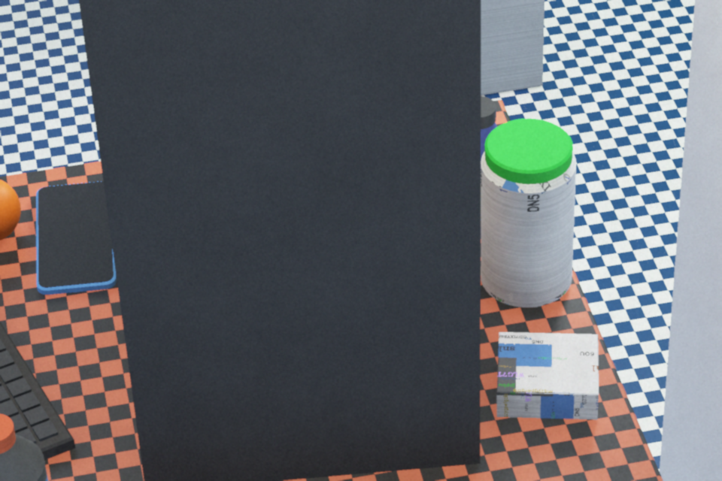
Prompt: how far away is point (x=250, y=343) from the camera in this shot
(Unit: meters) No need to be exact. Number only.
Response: 1.7

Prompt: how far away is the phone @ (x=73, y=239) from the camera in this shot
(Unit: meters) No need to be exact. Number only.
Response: 2.1

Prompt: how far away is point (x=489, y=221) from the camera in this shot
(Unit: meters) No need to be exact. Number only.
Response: 1.9

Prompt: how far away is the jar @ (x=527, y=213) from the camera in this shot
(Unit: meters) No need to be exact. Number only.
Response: 1.9

